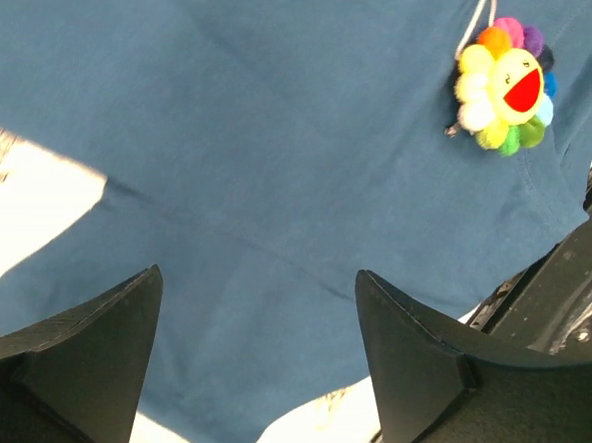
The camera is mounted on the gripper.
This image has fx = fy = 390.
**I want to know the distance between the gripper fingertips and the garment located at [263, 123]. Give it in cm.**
8.8 cm

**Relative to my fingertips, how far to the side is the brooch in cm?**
12.9 cm right

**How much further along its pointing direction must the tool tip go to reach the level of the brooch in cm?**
11.0 cm

